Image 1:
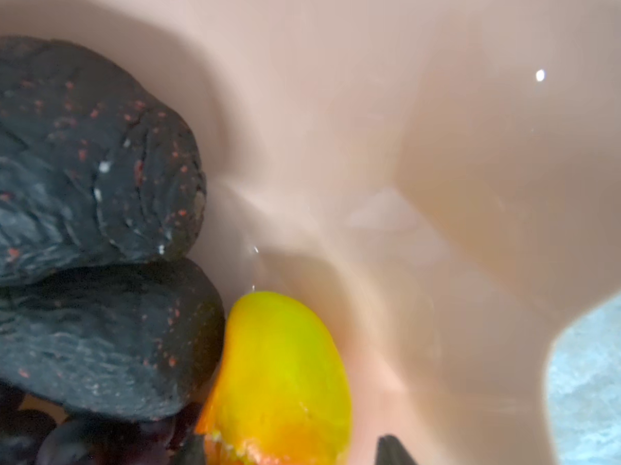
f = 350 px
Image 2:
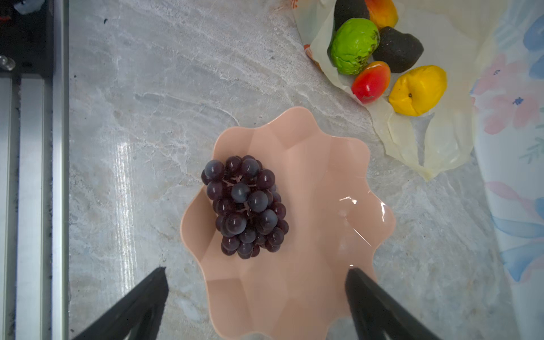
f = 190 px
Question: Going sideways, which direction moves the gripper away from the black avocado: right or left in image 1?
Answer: right

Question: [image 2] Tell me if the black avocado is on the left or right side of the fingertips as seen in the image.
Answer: right

